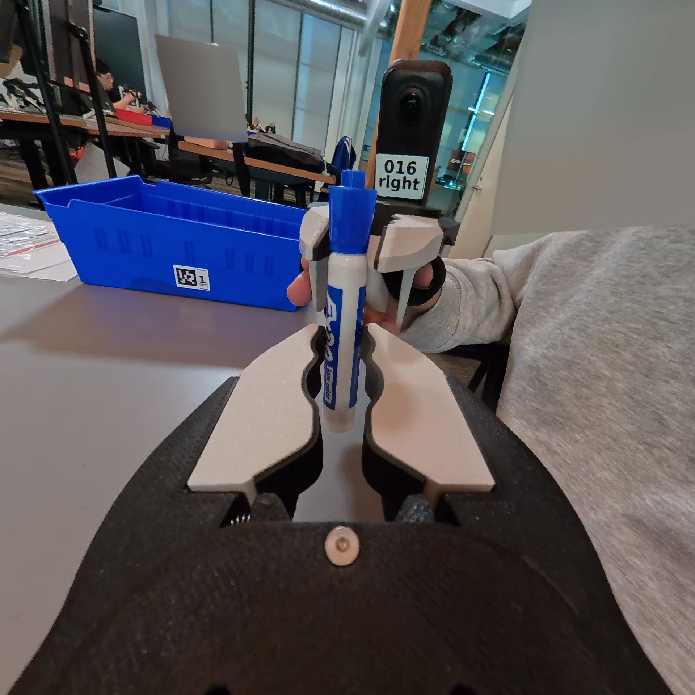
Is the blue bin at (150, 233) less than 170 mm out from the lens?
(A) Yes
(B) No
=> B
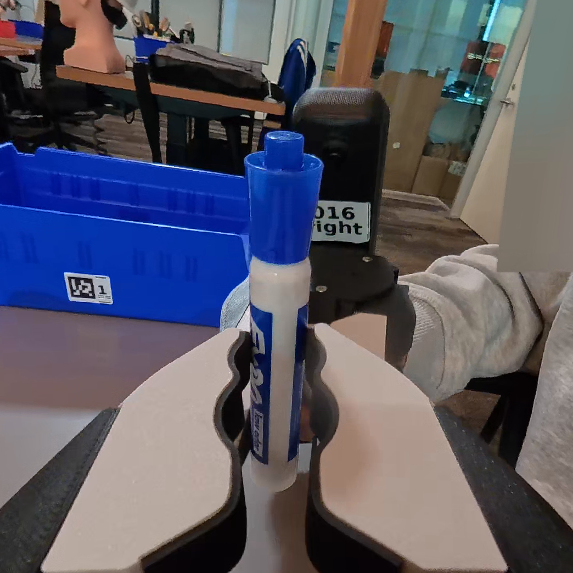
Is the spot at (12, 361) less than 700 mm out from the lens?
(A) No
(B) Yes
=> B
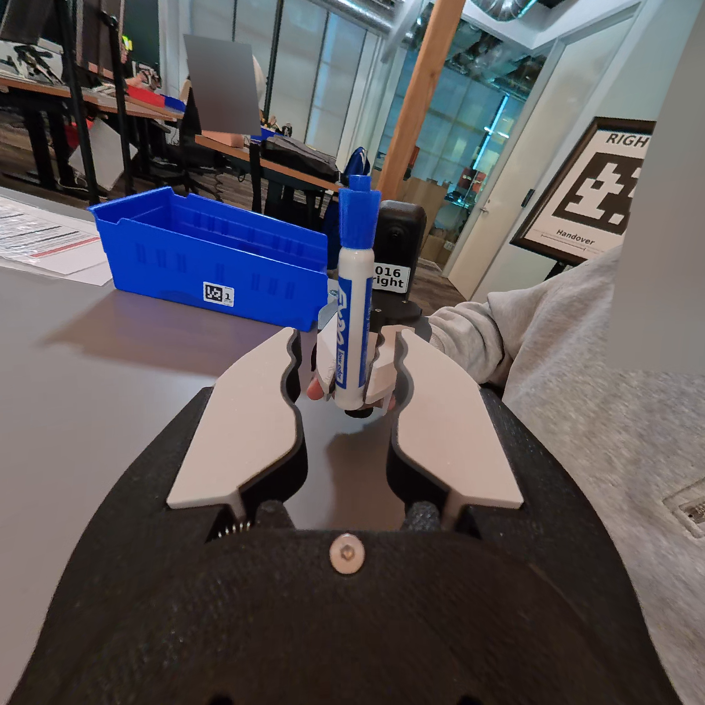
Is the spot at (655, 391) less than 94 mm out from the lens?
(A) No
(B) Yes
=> A
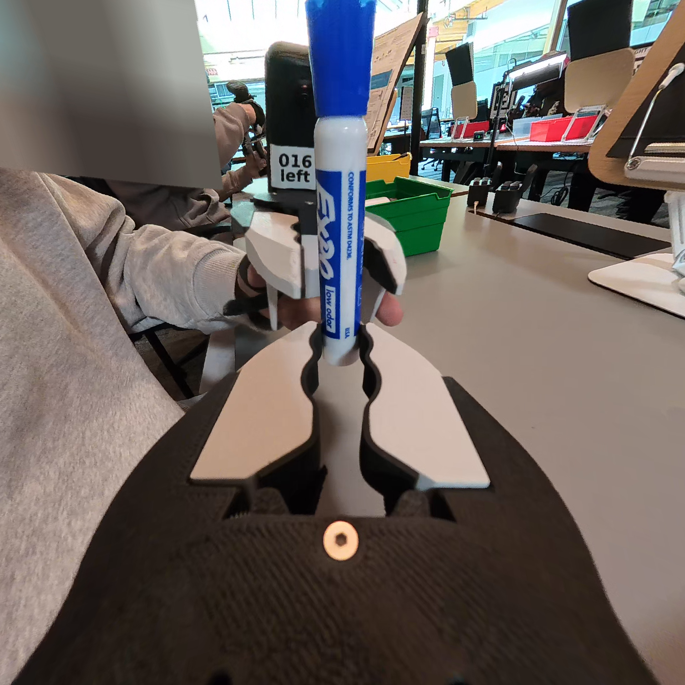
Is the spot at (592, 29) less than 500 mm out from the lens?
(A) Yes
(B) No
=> B
